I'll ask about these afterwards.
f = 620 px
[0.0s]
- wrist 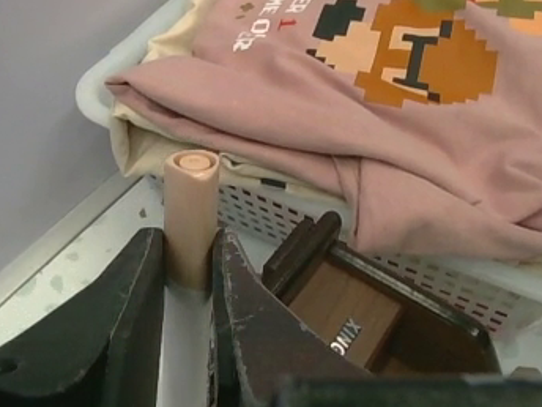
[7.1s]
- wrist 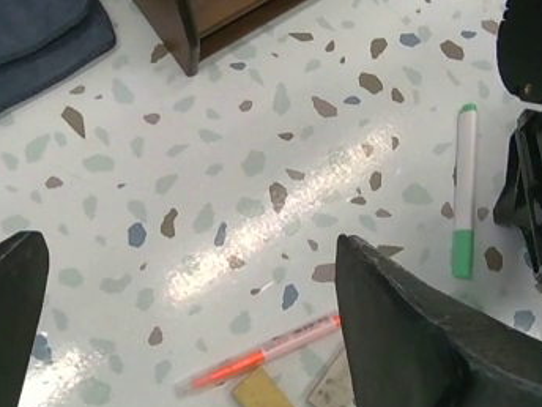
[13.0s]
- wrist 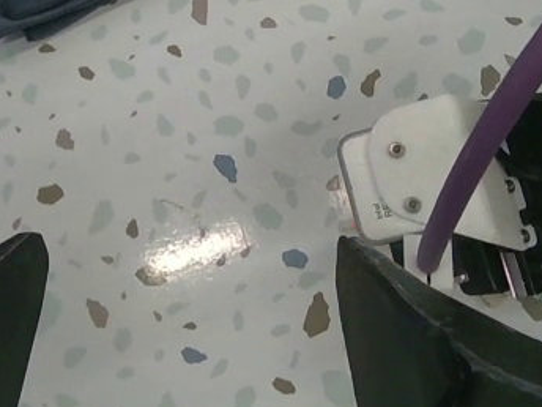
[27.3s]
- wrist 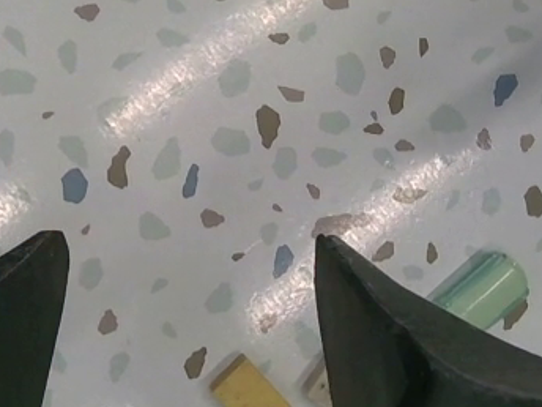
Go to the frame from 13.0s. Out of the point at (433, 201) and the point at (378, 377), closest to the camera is the point at (378, 377).
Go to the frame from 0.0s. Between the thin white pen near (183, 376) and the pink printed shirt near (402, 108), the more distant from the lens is the pink printed shirt.
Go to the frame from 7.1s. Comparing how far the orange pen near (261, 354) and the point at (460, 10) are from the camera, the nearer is the orange pen near (261, 354).
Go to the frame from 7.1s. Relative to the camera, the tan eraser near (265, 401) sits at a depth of 364 mm.
